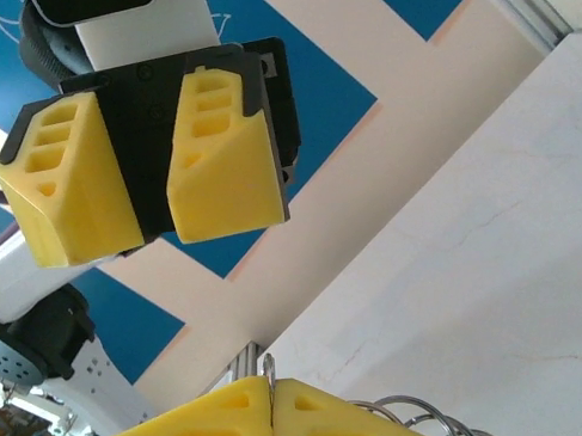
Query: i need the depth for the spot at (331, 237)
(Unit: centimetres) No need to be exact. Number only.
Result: 84
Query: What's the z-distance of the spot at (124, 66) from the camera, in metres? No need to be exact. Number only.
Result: 0.17
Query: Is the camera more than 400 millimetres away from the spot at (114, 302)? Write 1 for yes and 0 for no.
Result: 1
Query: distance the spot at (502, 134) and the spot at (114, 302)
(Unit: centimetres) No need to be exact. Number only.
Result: 72
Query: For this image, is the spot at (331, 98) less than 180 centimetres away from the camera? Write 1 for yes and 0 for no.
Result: 1
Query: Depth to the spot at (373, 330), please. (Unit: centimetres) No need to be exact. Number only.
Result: 62
